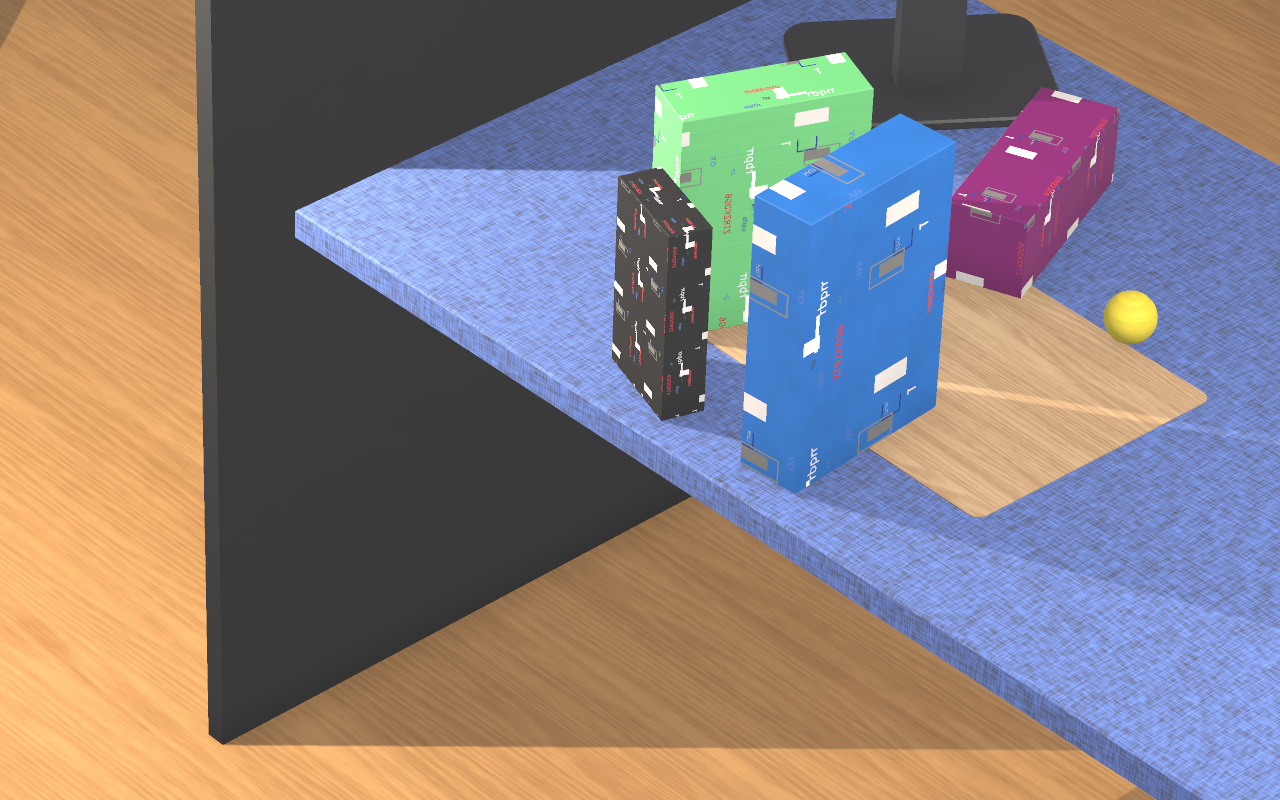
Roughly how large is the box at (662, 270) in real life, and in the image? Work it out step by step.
Physical span ≈ 18.8 cm
Edge pixels: (657, 415), (666, 173)
Span in pixels = sqrt((666 - 657)^2 + (415 - 173)^2) = 242 px
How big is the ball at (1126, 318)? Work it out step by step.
Physical span ≈ 4.2 cm
Edge pixels: (1106, 329), (1154, 305)
Span in pixels = sqrt((1154 - 1106)^2 + (329 - 305)^2) = 54 px
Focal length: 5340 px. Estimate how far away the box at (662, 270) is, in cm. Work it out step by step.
Depth = focal length * physical span / span in pixels = 5340 * 18.8 / 242 = 414.8 cm
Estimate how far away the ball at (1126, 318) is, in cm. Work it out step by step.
Depth = focal length * physical span / span in pixels = 5340 * 4.2 / 54 = 415.3 cm
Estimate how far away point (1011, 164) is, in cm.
429.6
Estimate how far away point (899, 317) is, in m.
4.04
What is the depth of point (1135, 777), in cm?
380.9
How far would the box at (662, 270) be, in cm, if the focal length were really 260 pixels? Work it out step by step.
Depth = focal length * physical span / span in pixels = 260 * 18.8 / 242 = 20.2 cm
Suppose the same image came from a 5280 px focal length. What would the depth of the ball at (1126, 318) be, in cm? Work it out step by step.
Depth = focal length * physical span / span in pixels = 5280 * 4.2 / 54 = 410.7 cm
